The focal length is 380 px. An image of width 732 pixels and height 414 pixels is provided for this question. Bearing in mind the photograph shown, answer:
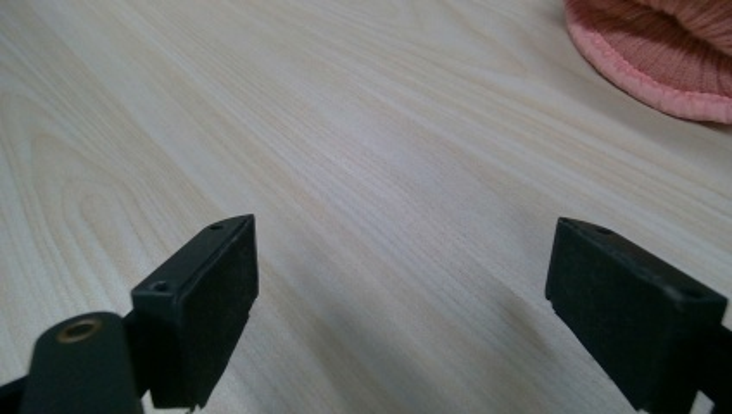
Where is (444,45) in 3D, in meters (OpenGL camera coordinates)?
(0.037, 0.076, -0.177)

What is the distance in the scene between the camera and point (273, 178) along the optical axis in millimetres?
149

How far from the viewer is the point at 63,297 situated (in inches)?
5.18

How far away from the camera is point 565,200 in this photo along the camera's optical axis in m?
0.132

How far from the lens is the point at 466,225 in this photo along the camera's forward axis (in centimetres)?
13.1

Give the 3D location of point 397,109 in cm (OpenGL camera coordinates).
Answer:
(1.4, 4.1, -16.0)

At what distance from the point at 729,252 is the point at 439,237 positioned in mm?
89

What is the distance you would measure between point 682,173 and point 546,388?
9.3cm

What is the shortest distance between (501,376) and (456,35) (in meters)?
0.150

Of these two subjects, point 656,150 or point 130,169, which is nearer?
point 656,150

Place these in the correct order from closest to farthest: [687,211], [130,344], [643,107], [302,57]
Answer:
1. [130,344]
2. [687,211]
3. [643,107]
4. [302,57]

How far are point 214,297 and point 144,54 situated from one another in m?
0.181

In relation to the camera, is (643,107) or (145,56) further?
(145,56)

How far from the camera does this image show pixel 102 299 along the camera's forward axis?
12.9 centimetres

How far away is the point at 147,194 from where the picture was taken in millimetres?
150

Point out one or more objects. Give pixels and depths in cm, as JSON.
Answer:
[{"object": "pink knitted cuff", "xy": [665, 52], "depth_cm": 14.4}]

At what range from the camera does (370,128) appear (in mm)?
157

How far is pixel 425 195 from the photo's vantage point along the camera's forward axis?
0.454 feet
